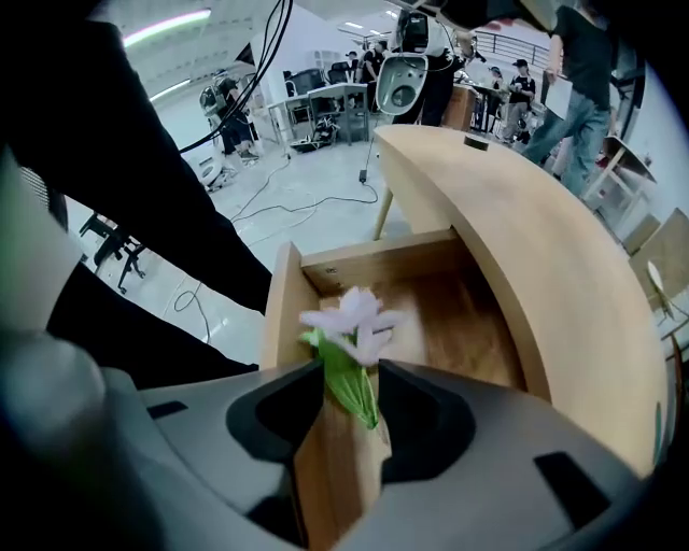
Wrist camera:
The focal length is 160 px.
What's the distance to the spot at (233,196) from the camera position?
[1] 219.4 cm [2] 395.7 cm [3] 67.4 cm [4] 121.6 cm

[4]

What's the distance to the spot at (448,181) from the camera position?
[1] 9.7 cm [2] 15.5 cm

[2]

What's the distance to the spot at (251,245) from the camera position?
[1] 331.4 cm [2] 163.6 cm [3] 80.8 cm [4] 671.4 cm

[3]

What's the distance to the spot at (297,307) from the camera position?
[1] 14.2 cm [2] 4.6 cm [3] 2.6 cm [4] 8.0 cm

[1]

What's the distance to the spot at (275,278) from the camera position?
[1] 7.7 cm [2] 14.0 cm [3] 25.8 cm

[2]

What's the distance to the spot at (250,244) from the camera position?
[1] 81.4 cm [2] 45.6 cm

[1]

